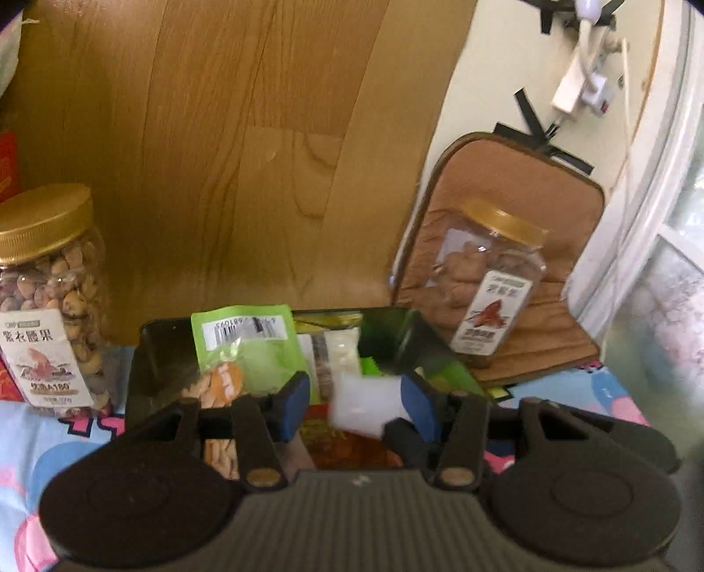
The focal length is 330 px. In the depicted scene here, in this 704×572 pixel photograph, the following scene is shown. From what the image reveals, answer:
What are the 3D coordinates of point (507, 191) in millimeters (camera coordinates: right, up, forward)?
(172, 129, 337)

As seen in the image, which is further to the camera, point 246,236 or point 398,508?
point 246,236

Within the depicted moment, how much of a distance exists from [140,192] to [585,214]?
58.2 centimetres

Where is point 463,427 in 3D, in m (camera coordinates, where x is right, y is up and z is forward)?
(0.027, -0.032, 0.077)

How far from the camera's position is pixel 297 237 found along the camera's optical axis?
1.031 ft

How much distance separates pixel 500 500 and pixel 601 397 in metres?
0.432

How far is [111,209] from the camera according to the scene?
22.0 cm

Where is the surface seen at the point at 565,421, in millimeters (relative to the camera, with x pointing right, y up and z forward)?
(56, -33, 73)

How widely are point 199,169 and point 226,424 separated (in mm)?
231

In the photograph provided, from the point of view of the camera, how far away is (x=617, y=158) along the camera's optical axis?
388 millimetres

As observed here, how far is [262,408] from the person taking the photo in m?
0.095

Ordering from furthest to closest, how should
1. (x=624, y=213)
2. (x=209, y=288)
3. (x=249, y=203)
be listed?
(x=624, y=213) → (x=209, y=288) → (x=249, y=203)

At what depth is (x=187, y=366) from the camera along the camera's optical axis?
194 millimetres

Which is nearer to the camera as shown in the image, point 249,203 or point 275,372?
point 275,372

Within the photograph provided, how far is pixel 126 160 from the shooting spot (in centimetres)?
20.3

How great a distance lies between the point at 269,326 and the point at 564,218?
43.5 cm

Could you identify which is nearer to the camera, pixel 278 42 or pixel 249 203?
pixel 278 42

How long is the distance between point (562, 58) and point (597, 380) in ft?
1.434

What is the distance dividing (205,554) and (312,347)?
0.171 m

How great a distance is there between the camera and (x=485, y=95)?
0.273m

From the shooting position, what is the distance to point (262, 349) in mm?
185

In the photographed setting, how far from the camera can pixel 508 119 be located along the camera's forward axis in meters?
0.297

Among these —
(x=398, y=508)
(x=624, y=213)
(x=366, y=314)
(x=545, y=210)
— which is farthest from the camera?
(x=624, y=213)
